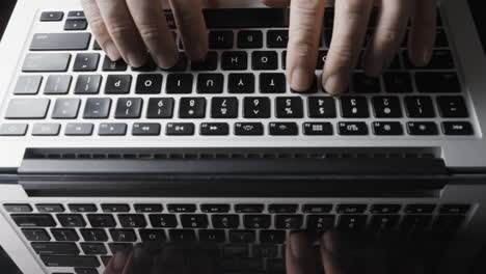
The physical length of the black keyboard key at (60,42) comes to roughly 0.040m.
